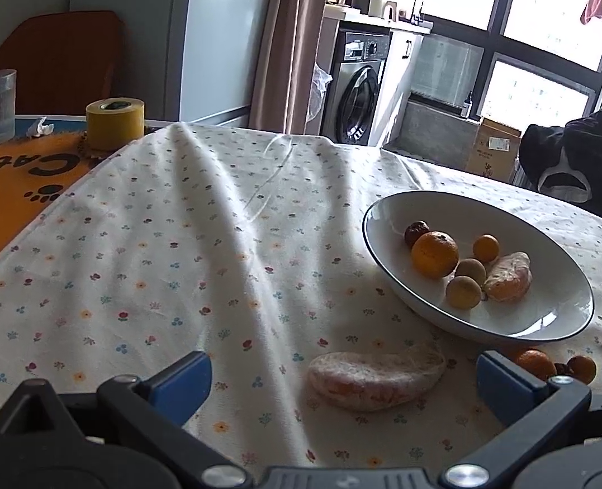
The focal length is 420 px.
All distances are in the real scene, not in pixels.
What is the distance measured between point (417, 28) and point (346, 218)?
7.724ft

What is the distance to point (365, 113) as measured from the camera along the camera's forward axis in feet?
6.702

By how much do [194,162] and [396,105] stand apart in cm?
237.7

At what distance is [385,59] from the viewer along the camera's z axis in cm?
202.2

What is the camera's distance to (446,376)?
0.245 meters

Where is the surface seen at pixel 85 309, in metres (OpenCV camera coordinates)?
(-0.145, 0.042, 0.249)

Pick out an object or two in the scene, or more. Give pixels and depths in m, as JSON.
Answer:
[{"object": "white bowl", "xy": [546, 314], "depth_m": 0.295}, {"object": "yellow tape roll", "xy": [114, 122], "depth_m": 0.460}]

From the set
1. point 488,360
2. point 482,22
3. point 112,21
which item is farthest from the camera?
point 482,22

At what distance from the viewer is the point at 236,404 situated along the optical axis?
0.213 meters

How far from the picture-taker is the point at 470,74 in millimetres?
2557

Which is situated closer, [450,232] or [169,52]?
[450,232]

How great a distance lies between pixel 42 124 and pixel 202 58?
0.556 meters

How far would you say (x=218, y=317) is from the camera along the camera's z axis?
0.266 m

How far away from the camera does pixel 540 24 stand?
2102 mm

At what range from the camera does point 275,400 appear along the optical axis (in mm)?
210

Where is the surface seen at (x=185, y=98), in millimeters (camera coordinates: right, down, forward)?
(-297, -366, 974)

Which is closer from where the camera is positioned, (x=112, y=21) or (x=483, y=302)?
(x=483, y=302)

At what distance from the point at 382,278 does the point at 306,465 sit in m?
0.169
